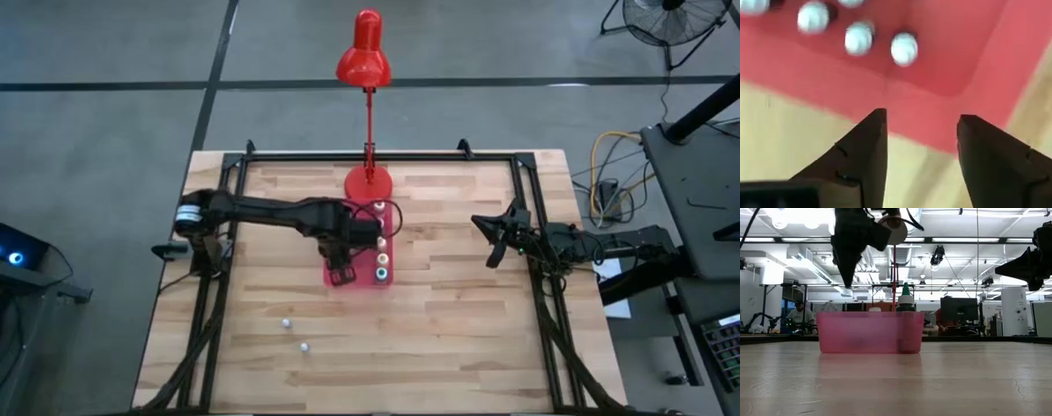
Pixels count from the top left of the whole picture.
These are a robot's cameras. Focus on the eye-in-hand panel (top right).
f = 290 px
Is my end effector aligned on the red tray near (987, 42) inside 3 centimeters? no
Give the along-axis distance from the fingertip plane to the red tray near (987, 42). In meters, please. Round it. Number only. 0.12
